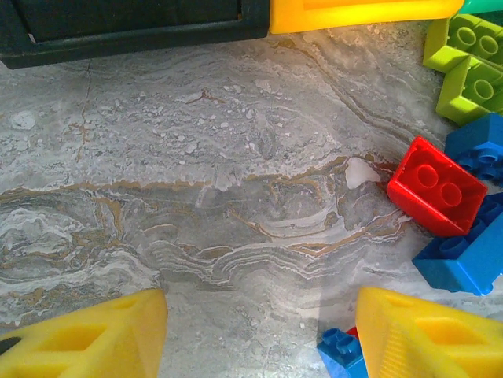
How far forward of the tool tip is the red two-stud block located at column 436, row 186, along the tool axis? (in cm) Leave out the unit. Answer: 8.0
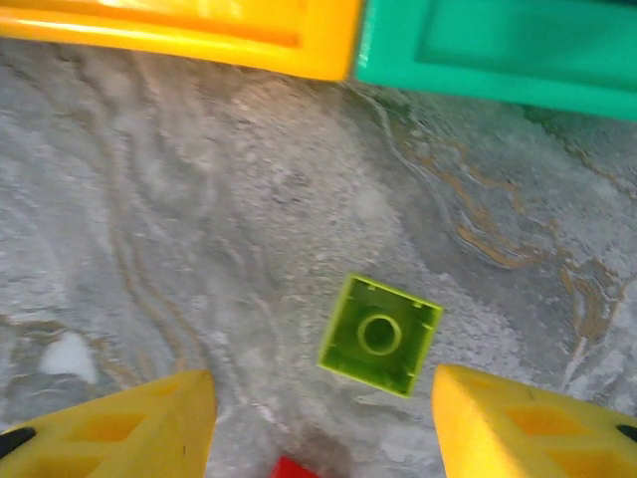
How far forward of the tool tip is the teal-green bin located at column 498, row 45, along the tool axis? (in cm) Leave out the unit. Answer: 4.9
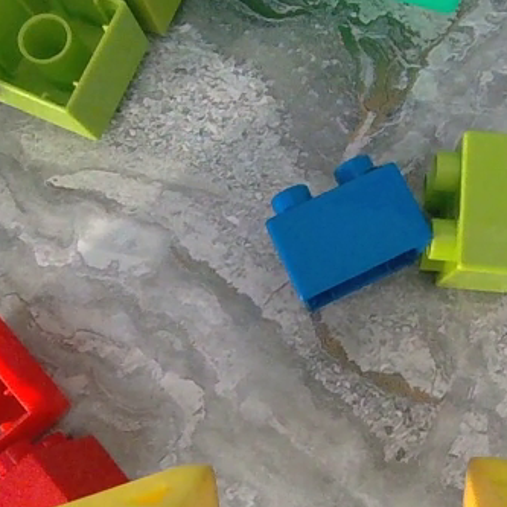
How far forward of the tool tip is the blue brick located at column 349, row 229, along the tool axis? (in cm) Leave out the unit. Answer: 4.9
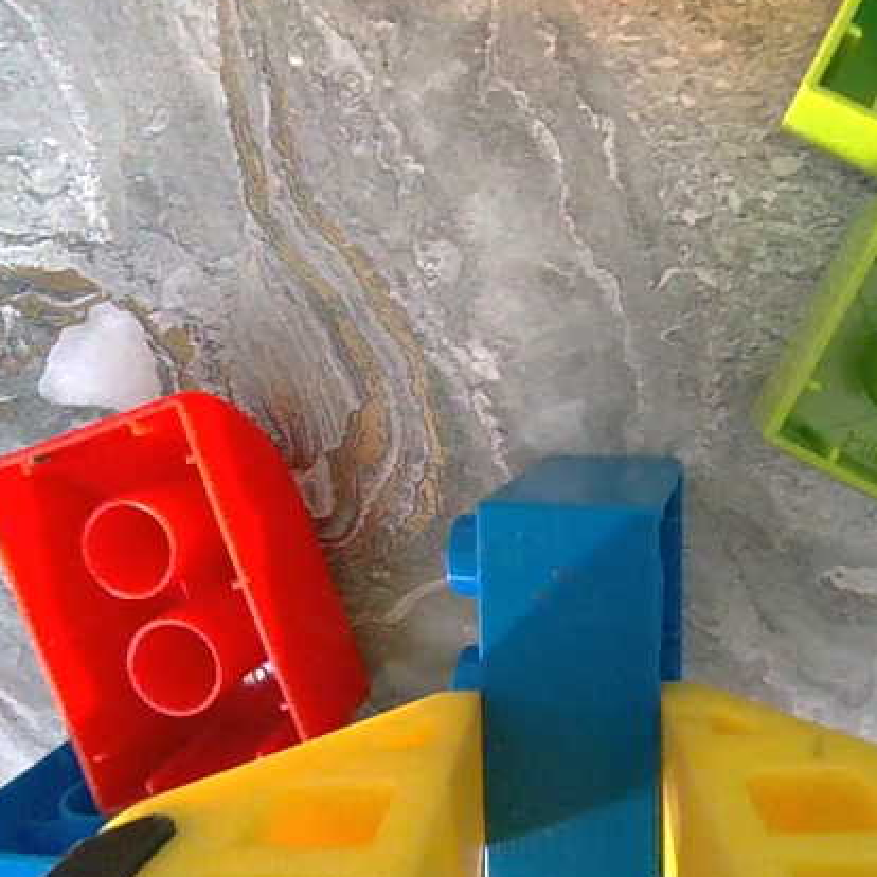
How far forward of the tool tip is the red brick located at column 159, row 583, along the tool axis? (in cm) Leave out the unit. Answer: 1.4
